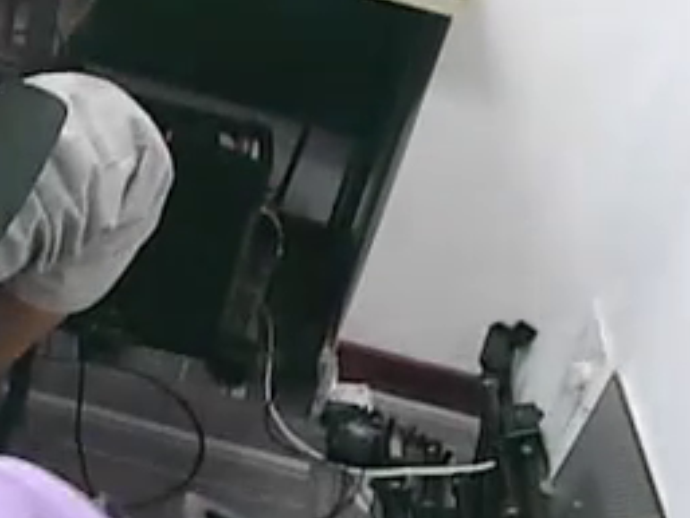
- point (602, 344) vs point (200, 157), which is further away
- Point (200, 157)
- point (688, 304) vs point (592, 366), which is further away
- Point (592, 366)
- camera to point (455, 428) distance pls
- Approximately 181 cm
